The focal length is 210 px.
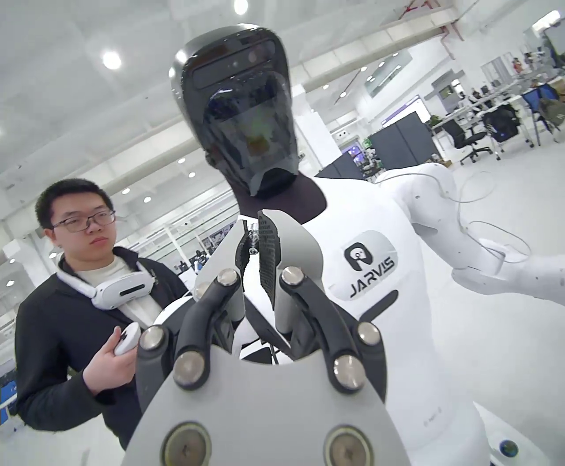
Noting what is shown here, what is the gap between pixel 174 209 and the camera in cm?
629.8

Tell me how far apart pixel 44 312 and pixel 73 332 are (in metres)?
0.089

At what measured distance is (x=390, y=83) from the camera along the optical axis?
230.13 inches

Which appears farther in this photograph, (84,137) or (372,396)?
(84,137)

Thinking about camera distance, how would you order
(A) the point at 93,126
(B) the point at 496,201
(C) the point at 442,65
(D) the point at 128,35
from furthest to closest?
(C) the point at 442,65 > (A) the point at 93,126 > (D) the point at 128,35 > (B) the point at 496,201

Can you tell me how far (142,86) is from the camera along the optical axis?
12.696ft

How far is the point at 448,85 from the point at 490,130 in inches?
141.11

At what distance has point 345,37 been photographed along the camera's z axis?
16.608 feet

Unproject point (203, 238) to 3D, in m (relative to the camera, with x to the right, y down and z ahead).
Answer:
(-2.087, 0.397, 6.513)

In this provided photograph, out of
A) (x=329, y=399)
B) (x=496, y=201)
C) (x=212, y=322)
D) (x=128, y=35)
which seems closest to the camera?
(x=329, y=399)

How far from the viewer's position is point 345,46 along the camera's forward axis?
5.128 m

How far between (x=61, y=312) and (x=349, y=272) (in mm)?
705

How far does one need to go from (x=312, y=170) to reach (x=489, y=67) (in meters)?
4.545

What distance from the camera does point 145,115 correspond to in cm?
442.7

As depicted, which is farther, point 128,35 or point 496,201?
point 128,35

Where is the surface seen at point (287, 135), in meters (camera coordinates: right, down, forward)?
(0.023, -0.131, 0.306)

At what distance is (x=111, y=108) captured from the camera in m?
3.887

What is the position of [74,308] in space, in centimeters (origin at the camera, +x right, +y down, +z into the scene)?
(-51.2, 21.6, 53.8)

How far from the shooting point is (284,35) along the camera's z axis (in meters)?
4.364

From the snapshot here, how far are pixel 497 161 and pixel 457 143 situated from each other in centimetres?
67.4

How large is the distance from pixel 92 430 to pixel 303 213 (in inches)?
139.97

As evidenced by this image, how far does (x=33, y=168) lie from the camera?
157.75 inches

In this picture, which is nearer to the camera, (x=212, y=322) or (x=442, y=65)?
(x=212, y=322)
